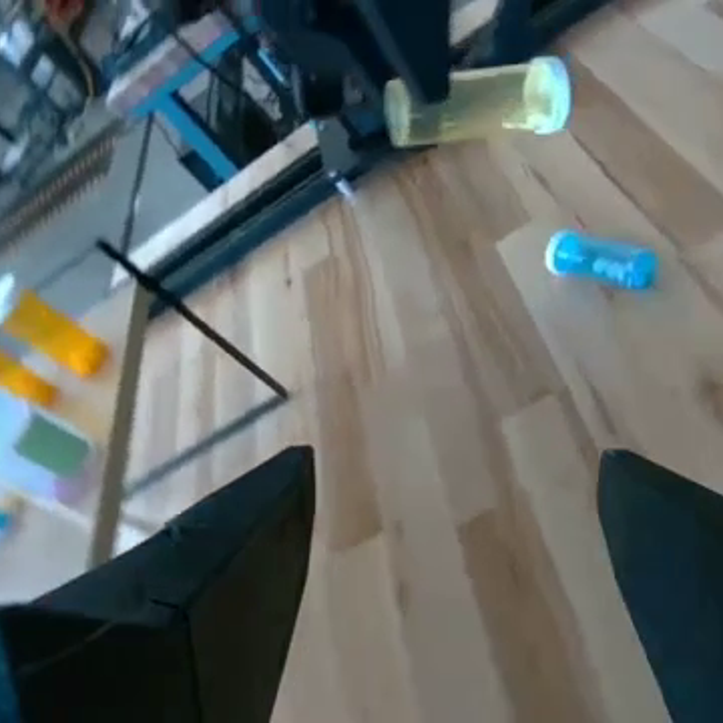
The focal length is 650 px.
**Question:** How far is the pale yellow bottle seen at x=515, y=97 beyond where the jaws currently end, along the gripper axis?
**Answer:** ~13.7 cm

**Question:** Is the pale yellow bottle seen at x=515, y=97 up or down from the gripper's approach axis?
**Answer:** up

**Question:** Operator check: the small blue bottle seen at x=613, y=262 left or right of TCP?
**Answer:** right

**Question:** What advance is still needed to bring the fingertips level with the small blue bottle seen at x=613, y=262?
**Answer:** ~28.5 cm

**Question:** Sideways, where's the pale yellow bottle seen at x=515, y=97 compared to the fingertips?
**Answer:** right 2.4 cm

